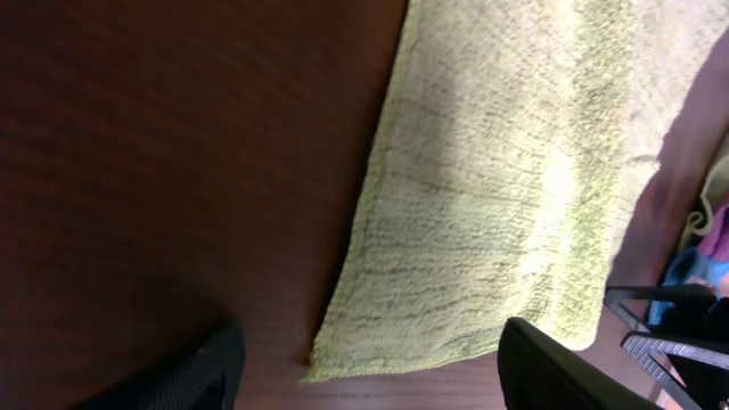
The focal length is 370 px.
required lateral move for the cloth located at 538,90 = right
Cam view up-or-down from the gripper axis for the cloth located at 538,90 = up
the cloth located at 538,90 approach depth from the jaw tips (millimetres) = 84
